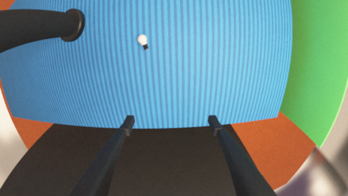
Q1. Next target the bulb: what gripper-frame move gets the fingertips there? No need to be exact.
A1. It's 0.06 m left, 0.06 m up and 0.18 m forward.

